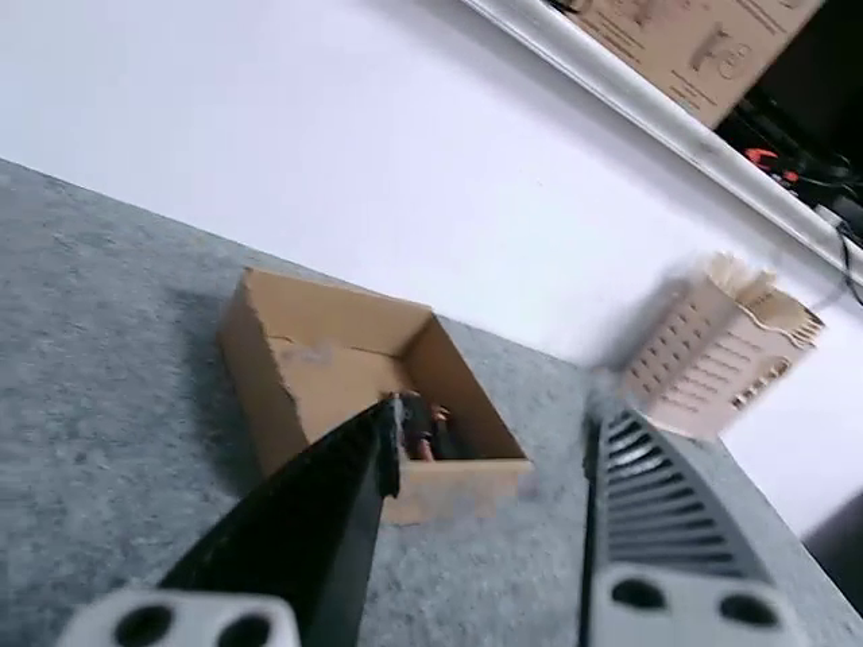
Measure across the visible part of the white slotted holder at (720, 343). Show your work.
True size ≈ 14.8 cm
Opposite edges: (667, 305), (760, 395)
Apparent size = √((760 - 667)² + (395 - 305)²) = 129 px
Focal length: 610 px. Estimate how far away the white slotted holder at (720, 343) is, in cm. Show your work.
Distance = focal length × true size / apparent size = 610 × 14.8 / 129 = 70.0 cm
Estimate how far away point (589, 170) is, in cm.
56.9
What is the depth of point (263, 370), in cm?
33.5
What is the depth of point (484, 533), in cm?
38.3
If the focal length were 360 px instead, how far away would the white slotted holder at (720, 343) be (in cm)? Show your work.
Distance = focal length × true size / apparent size = 360 × 14.8 / 129 = 41.3 cm
